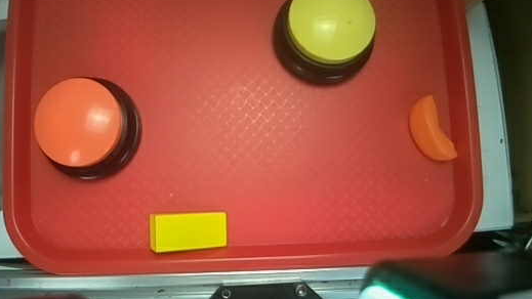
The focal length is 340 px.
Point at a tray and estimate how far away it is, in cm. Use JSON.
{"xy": [232, 148], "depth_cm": 28.8}
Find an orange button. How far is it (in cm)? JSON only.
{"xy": [81, 123], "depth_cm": 25.3}
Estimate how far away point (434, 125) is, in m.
0.281
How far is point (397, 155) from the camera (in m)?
0.290
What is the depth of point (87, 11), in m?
0.292
